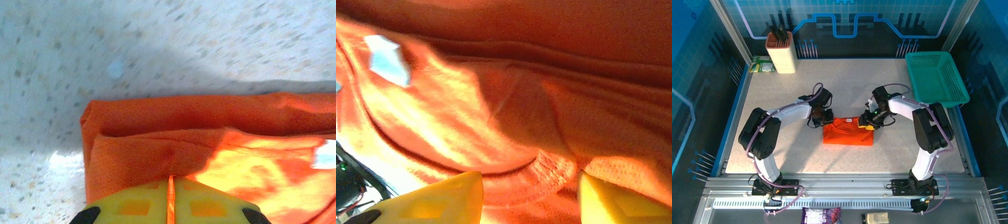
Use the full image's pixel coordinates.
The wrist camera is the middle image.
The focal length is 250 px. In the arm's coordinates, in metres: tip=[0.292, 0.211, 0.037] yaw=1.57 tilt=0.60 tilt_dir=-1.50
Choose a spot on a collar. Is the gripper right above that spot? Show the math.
Collar: pixel (543, 168)
Going straight down, the gripper lands at: (536, 175)
Error right in the picture ≈ 0.003 m
Error up in the picture ≈ 0.004 m
Picture right, in the arm's axes = (cos(yaw), sin(yaw)) = (cos(1.57), sin(1.57)) = (0.001, 1.000)
Picture up, in the arm's axes = (-sin(yaw), cos(yaw)) = (-1.000, 0.001)
Move = error right · picture right + error up · picture up = 0.003 · (0.001, 1.000) + 0.004 · (-1.000, 0.001) = (-0.004, 0.003) m
Target = tip + move = (0.292, 0.211) + (-0.004, 0.003) = (0.288, 0.214) m
Distance to move = √((-0.004)² + 0.003²) = 0.005 m
Lined up (within 0.02 m)? 0.005 < 0.02, so yes
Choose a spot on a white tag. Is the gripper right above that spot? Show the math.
White tag: pixel (387, 59)
Going straight down, the gripper lands at: (536, 175)
Error right in the picture ≈ -0.064 m
Error up in the picture ≈ 0.039 m
Picture right, in the arm's axes = (cos(yaw), sin(yaw)) = (cos(1.57), sin(1.57)) = (0.001, 1.000)
Picture up, in the arm's axes = (-sin(yaw), cos(yaw)) = (-1.000, 0.001)
Move = error right · picture right + error up · picture up = -0.064 · (0.001, 1.000) + 0.039 · (-1.000, 0.001) = (-0.039, -0.064) m
Target = tip + move = (0.292, 0.211) + (-0.039, -0.064) = (0.253, 0.147) m
Distance to move = √((-0.039)² + (-0.064)²) = 0.075 m
Lined up (within 0.02 m)? 0.075 ≥ 0.02, so no
